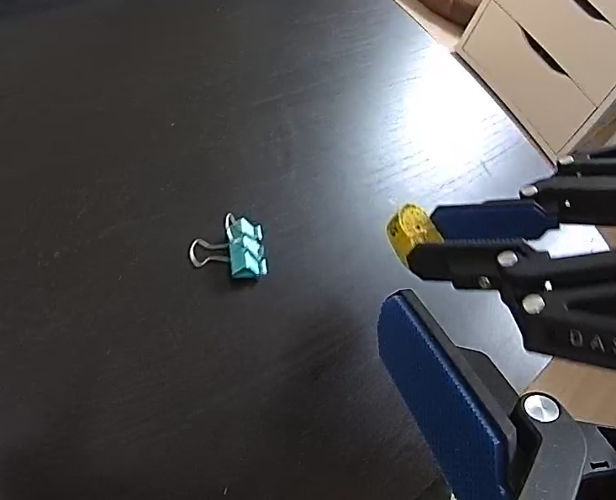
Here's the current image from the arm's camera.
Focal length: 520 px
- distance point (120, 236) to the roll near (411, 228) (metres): 0.131
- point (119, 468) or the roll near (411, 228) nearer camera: point (119, 468)
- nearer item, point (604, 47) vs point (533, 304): point (533, 304)
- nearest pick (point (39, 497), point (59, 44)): point (39, 497)
